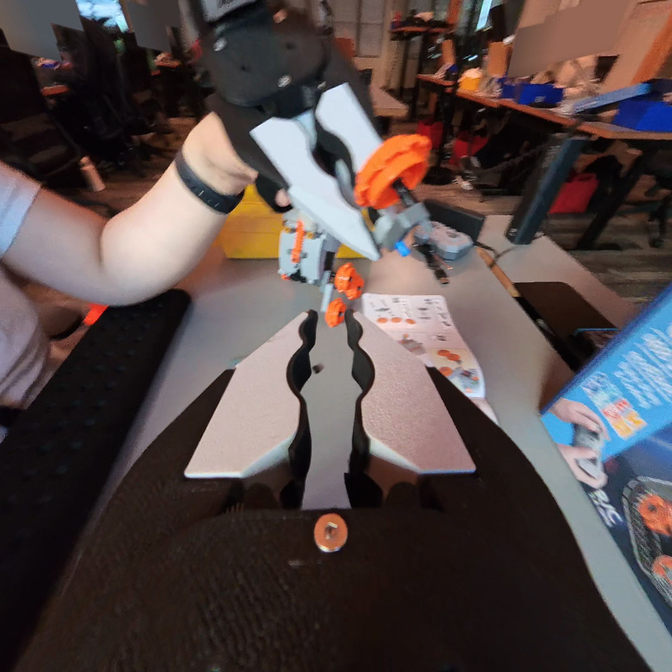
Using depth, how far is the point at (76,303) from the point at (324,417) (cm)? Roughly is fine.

Estimated: 63 cm.

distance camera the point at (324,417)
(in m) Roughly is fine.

The camera is 0.30 m from the point at (324,417).

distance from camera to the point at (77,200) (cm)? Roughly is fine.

Somewhere near 220 cm.

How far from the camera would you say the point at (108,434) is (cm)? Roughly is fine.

Estimated at 26 cm.

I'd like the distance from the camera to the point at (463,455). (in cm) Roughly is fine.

It's roughly 7 cm from the lens.

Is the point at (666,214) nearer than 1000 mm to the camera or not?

No

